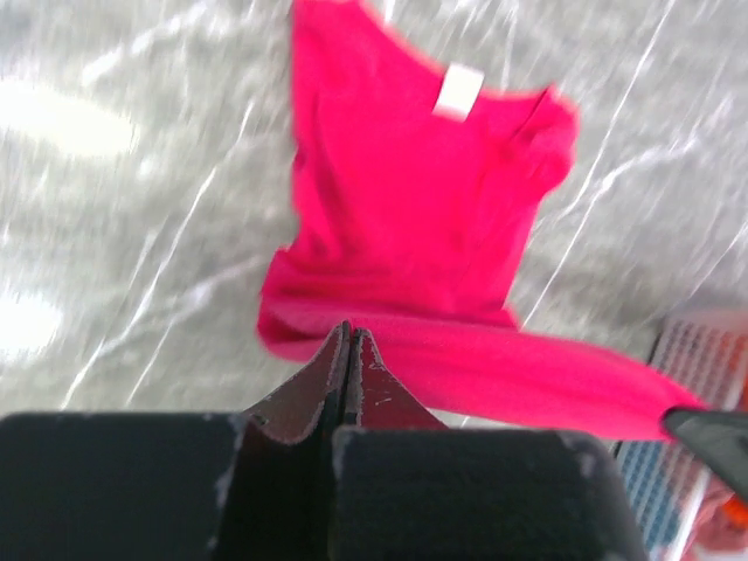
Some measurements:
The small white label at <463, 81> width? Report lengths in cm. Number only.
2.6

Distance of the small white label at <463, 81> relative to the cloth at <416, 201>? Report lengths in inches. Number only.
3.5

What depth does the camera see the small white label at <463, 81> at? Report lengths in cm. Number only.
31.8

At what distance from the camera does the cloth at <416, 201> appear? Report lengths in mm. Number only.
326

